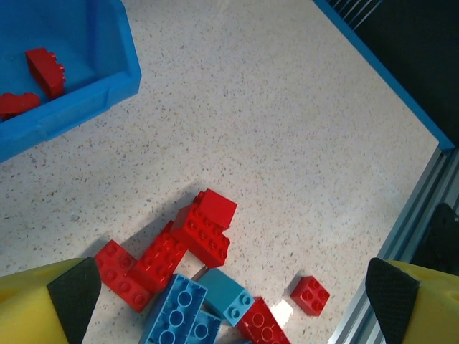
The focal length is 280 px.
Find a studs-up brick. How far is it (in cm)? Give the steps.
Position in the image: (113, 261)
Opposite edges: (99, 251), (149, 301)
Apparent span = √((149 − 99)² + (301 − 251)²) = 71 px
True span ≈ 6.3 cm
Depth = focal length × true span ÷ apparent span = 280 × 6.3 ÷ 71 = 24.8 cm
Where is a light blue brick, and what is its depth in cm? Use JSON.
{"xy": [206, 326], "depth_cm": 25.5}
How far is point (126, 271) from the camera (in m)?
0.251
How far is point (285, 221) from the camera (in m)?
0.363
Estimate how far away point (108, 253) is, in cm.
25.0
